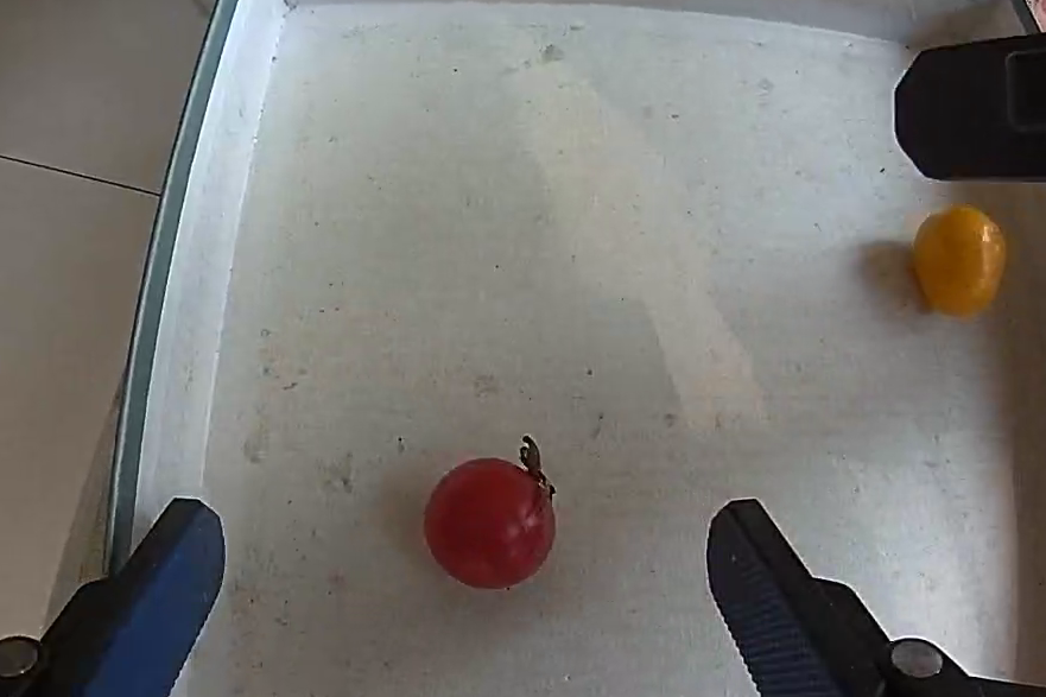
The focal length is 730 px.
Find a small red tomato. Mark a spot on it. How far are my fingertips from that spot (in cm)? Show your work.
Where the fingertips would meet: pixel (462, 501), depth ≈ 13.1 cm
Small red tomato: pixel (487, 515), depth ≈ 11.9 cm
Ahead = object depth - fingertip depth = 11.9 - 13.1 = -1.2 cm
Right of the fingertips ≈ 0.4 cm
Down from the fingertips ≈ -0.1 cm
Total distance = √(ahead² + right² + down²) = √((-1.2)² + 0.4² + (-0.1)²) = 1.3 cm
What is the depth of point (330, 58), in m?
0.180
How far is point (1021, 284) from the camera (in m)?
0.149
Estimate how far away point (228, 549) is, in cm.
13.9
